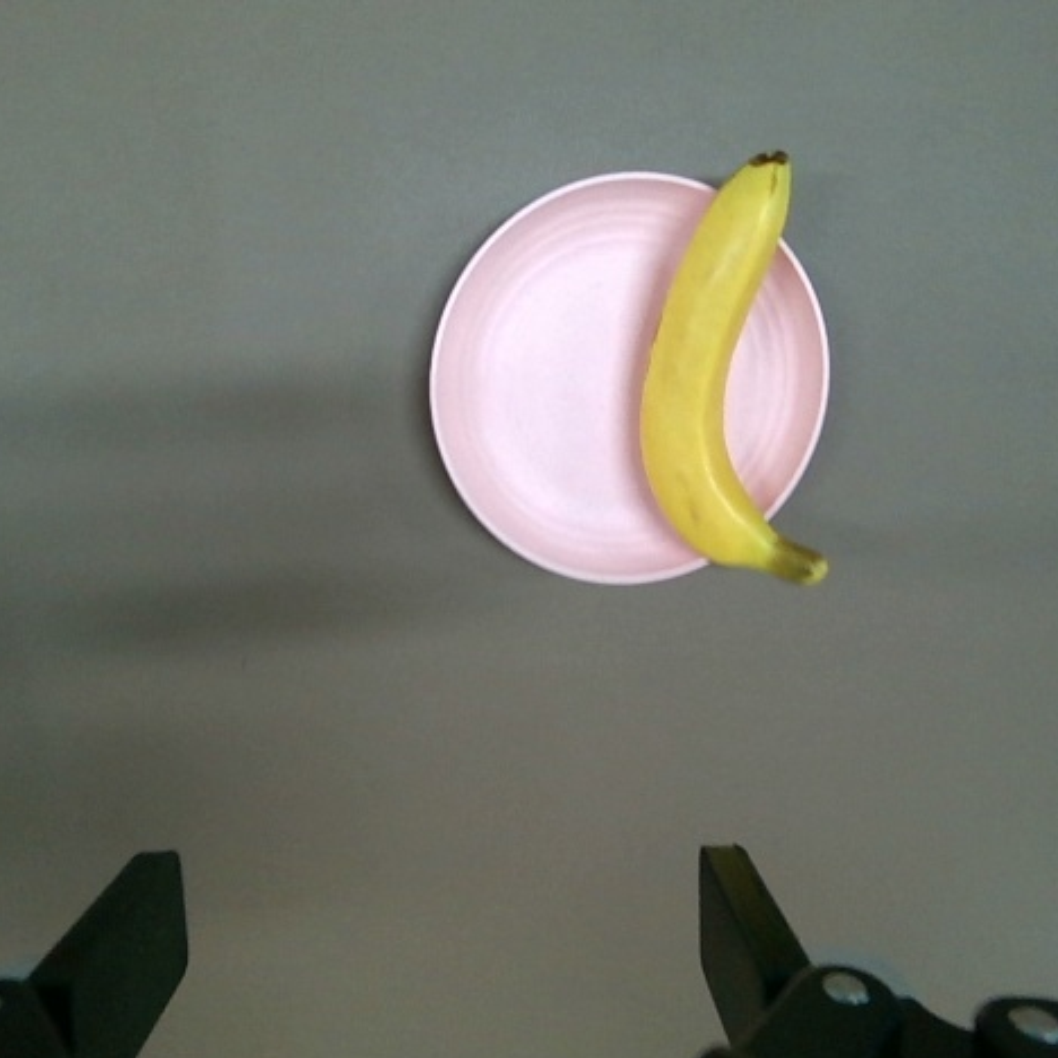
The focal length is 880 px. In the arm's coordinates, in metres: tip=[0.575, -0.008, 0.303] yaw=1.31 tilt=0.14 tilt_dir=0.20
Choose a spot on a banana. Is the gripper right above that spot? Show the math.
Banana: at (704, 498)
Spot straight below the gripper: (436, 520)
Error right in the picture ≈ 0.128 m
Error up in the picture ≈ 0.017 m
Picture right, in the arm's axes = (cos(yaw), sin(yaw)) = (cos(1.31), sin(1.31)) = (0.258, 0.966)
Picture up, in the arm's axes = (-sin(yaw), cos(yaw)) = (-0.966, 0.258)
Move = error right * picture right + error up * picture up = 0.128 * (0.258, 0.966) + 0.017 * (-0.966, 0.258) = (0.017, 0.128) m
Goal = tip + move = (0.575, -0.008) + (0.017, 0.128) = (0.592, 0.120) m
Distance to move = sqrt(0.017^2 + 0.128^2) = 0.129 m
Lined up (within 0.02 m)? 0.129 >= 0.02, so no
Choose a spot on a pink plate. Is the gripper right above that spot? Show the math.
Pink plate: at (552, 310)
Spot straight below the gripper: (436, 520)
Error right in the picture ≈ 0.060 m
Error up in the picture ≈ 0.105 m
Picture right, in the arm's axes = (cos(yaw), sin(yaw)) = (cos(1.31), sin(1.31)) = (0.258, 0.966)
Picture up, in the arm's axes = (-sin(yaw), cos(yaw)) = (-0.966, 0.258)
Move = error right * picture right + error up * picture up = 0.060 * (0.258, 0.966) + 0.105 * (-0.966, 0.258) = (-0.086, 0.085) m
Goal = tip + move = (0.575, -0.008) + (-0.086, 0.085) = (0.489, 0.077) m
Distance to move = sqrt((-0.086)^2 + 0.085^2) = 0.121 m
Lined up (within 0.02 m)? 0.121 >= 0.02, so no
